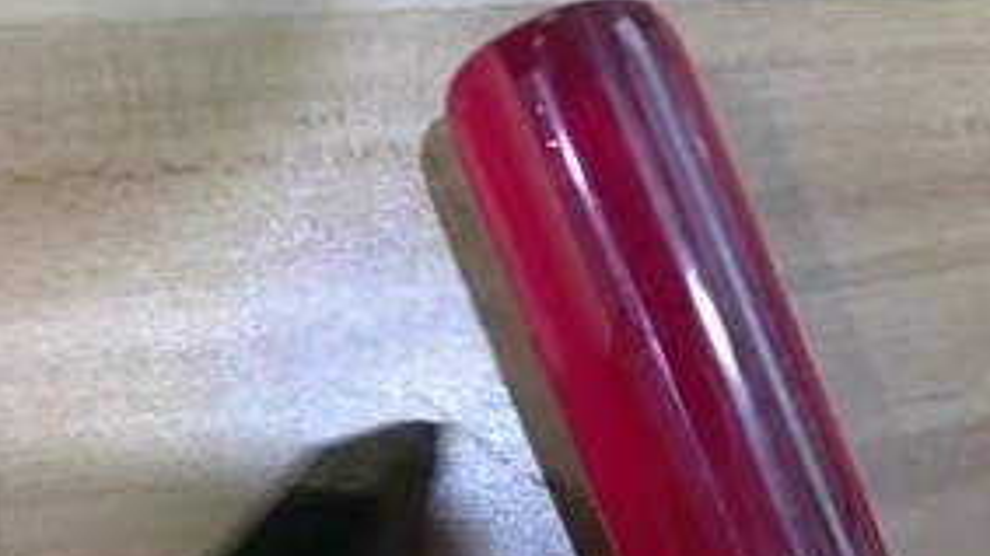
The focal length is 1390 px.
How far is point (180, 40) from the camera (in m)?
0.124
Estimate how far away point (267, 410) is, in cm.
12.1
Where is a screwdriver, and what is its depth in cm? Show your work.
Pixel: (683, 442)
Edge pixels: (611, 548), (848, 453)
Size in pixels = sqrt((848 - 611)^2 + (548 - 453)^2) = 255 px
Actual size ≈ 2.0 cm
Distance from the camera = focal length * actual size / size in pixels = 1390 * 2.0 / 255 = 10.9 cm
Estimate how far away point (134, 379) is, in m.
0.119
